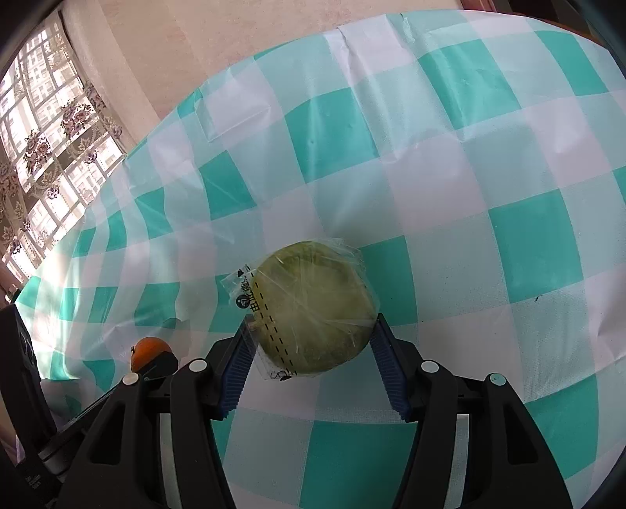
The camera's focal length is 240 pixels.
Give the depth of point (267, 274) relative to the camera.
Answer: 0.106 metres.
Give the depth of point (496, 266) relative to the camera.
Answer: 0.109 metres.
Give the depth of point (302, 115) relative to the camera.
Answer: 0.151 metres.
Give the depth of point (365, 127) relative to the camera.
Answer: 0.145 metres.
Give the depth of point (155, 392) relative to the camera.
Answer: 0.060 metres.
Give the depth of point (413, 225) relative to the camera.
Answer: 0.142 metres.
